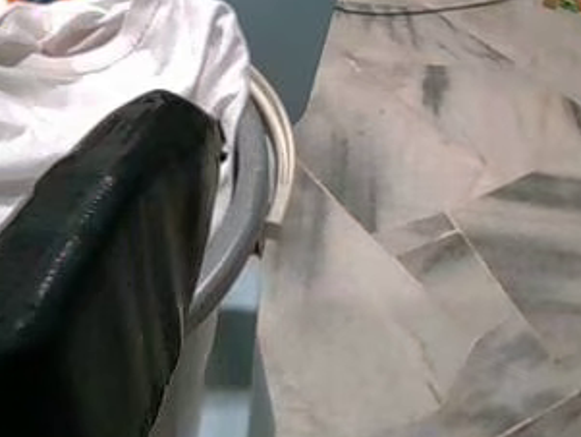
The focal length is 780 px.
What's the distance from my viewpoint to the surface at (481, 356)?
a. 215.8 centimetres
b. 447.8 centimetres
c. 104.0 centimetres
c
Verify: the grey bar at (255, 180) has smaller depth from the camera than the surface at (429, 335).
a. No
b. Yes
b
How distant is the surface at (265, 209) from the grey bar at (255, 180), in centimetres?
1.8 centimetres
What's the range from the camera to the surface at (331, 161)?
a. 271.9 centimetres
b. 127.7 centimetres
b
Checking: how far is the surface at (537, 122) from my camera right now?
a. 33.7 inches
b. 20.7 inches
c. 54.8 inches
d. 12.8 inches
c
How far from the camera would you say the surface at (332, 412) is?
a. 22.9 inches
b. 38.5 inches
b
